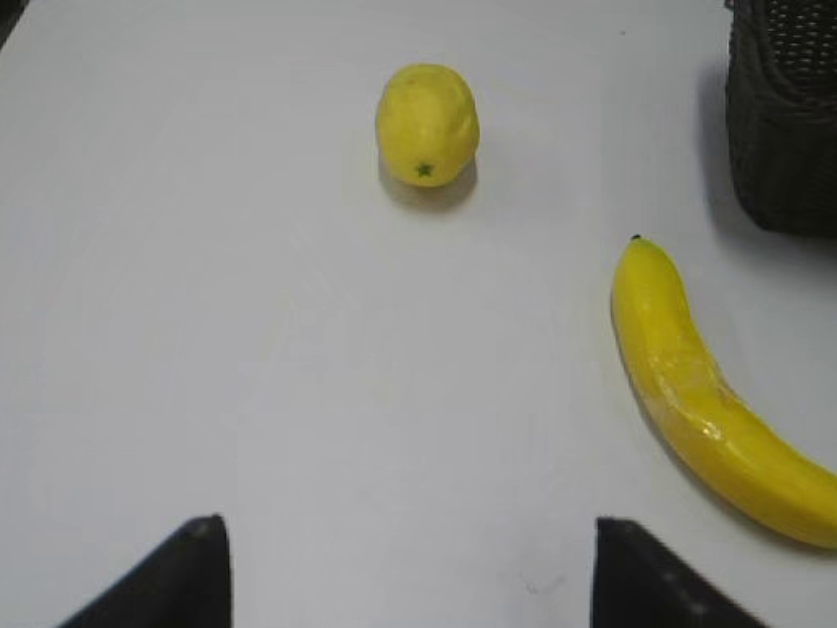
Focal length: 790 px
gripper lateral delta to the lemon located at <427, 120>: Right: 1.4 centimeters
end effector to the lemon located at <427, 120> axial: 41.6 centimeters
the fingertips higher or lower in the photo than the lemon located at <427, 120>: Lower
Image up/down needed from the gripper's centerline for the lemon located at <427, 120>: Up
